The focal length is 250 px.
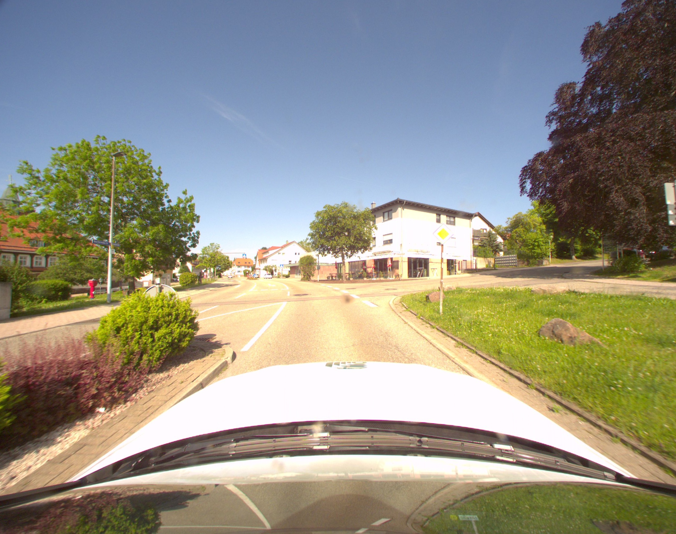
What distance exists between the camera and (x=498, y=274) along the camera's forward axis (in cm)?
2495

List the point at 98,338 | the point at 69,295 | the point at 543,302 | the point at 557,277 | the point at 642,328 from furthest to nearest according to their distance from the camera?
the point at 69,295 → the point at 557,277 → the point at 543,302 → the point at 642,328 → the point at 98,338

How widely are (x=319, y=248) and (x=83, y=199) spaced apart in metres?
18.8

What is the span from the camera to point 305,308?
1015 cm

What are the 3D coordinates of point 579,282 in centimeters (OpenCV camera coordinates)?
(1365, 95, 1461)

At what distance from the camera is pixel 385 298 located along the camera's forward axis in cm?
1269

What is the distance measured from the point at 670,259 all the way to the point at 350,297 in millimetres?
19197

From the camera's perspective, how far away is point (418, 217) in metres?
30.7

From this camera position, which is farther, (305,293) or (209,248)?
(209,248)

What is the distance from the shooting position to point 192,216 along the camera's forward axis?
21.4 m

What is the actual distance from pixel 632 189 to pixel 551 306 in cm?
1101

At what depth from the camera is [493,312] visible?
6.71 m

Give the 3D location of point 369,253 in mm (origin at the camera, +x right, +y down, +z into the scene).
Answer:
(3641, -1597, 34065)

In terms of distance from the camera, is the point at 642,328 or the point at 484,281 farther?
the point at 484,281

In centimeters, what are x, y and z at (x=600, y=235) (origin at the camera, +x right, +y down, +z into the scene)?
(1554, -179, 1526)

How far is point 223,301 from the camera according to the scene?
44.9 feet

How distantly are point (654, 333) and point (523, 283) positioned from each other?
13241 millimetres

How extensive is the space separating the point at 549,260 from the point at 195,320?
4522 cm

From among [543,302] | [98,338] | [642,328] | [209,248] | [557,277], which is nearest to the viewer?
[98,338]

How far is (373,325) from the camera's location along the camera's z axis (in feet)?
22.0

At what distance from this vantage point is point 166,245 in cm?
2043

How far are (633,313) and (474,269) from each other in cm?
2889

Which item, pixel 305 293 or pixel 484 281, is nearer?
pixel 305 293
